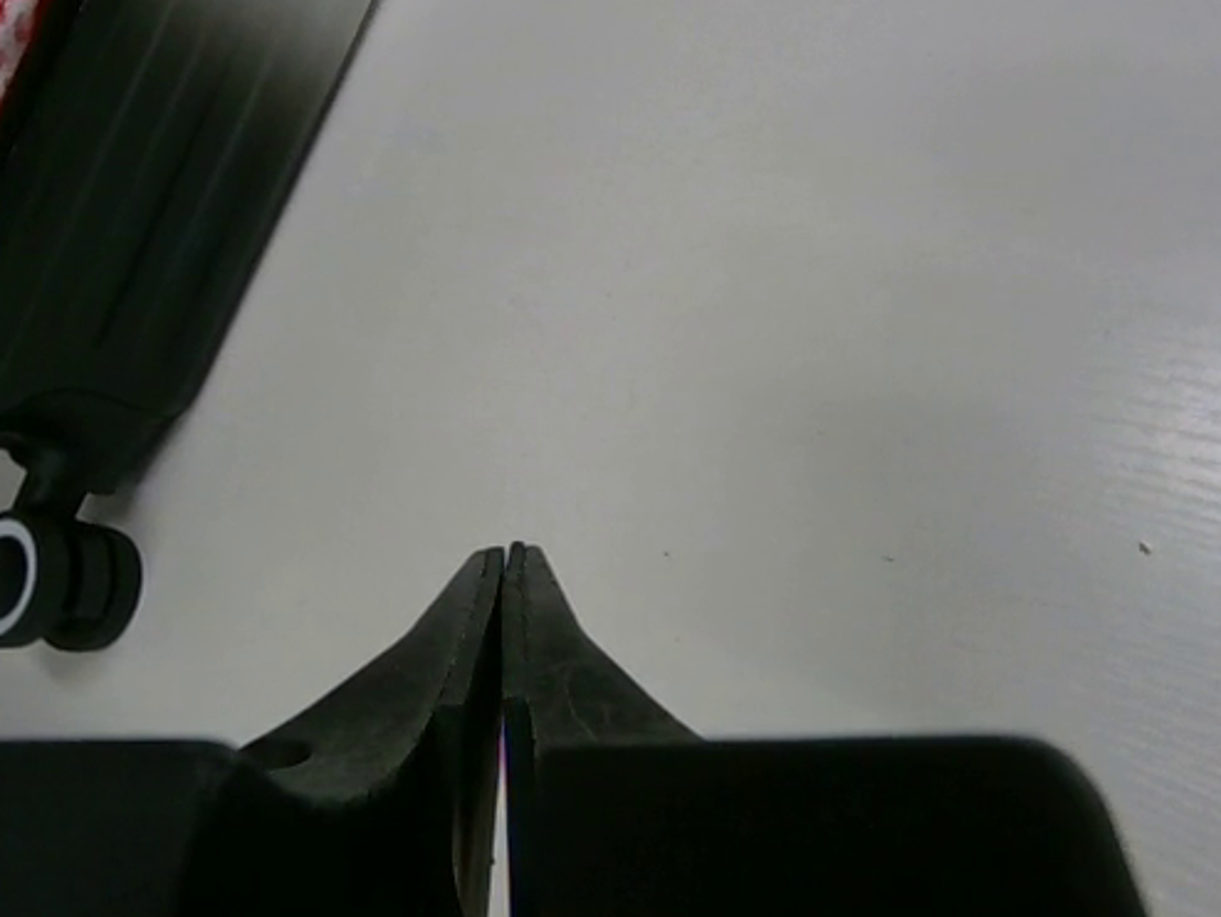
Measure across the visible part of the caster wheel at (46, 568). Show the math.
Physical size ≈ 4.7 cm
Edge pixels: (46, 515), (46, 638)
Size in the image = 638 − 515 = 123 px
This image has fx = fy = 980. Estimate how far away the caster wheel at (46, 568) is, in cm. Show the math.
Depth = focal length × physical size / size in the image = 980 × 4.7 / 123 = 37.4 cm
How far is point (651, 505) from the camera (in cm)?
28.8
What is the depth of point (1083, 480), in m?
0.229
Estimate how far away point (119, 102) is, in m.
0.341
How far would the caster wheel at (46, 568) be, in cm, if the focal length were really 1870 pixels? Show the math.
Depth = focal length × physical size / size in the image = 1870 × 4.7 / 123 = 71.5 cm
